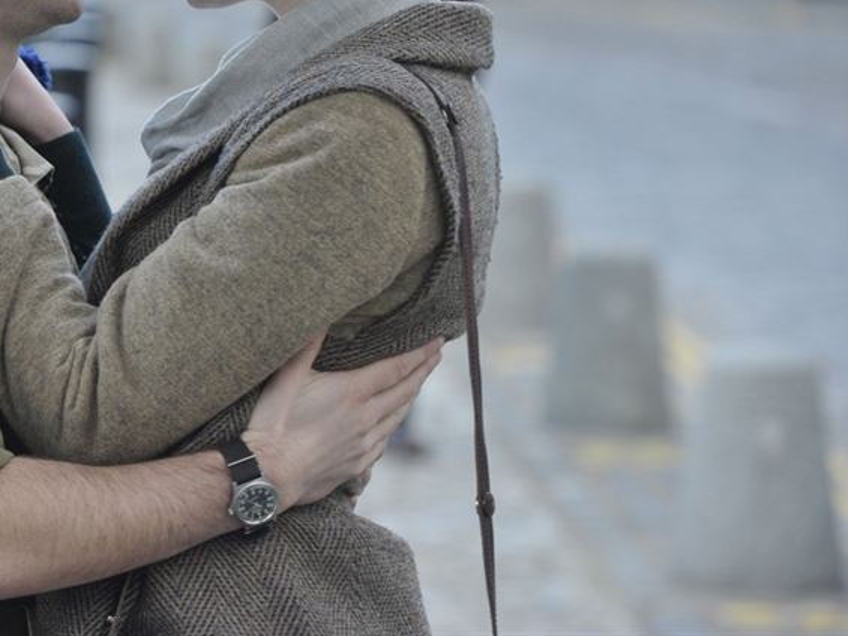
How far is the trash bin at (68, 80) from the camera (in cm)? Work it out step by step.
Edge pixels: (87, 1), (87, 141)
Real size ≈ 36.8 cm
Apparent size = 141 − 1 = 140 px
Focal length ≈ 4030 px
Distance from the camera = focal length × real size / apparent size = 4030 × 36.8 / 140 = 1059.3 cm
